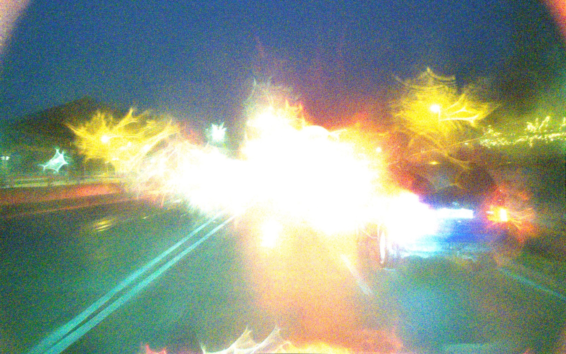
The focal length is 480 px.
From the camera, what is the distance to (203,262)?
8.17 metres

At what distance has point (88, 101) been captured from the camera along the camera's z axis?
1616 inches

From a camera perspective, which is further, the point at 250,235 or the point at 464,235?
the point at 250,235

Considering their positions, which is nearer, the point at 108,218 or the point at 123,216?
the point at 108,218

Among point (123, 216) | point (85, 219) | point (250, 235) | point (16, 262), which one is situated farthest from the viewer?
point (123, 216)

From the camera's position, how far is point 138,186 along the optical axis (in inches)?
1018

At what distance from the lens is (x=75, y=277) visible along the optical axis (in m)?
6.85

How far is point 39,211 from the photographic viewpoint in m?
15.9

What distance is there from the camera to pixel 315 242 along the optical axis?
34.8ft

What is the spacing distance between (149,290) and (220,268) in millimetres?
1489

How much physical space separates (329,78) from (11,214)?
61.5 m

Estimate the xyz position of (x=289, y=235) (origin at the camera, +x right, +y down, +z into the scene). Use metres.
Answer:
(0.05, 1.44, 11.71)

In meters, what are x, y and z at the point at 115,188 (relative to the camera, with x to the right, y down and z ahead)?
(-8.19, 0.63, 22.62)

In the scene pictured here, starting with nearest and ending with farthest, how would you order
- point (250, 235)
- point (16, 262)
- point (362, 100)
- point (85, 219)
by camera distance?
point (16, 262)
point (250, 235)
point (85, 219)
point (362, 100)

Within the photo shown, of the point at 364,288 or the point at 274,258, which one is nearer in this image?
the point at 364,288

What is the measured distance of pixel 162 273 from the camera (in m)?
7.22

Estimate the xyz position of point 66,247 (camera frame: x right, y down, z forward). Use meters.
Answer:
(-4.35, 1.37, 9.36)

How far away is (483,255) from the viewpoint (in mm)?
6634

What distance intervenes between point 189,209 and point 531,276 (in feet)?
45.4

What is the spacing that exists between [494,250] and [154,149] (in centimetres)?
3840

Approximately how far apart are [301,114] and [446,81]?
66829 mm

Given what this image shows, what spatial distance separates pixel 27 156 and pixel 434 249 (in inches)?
2227

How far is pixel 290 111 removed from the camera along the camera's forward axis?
7311 cm
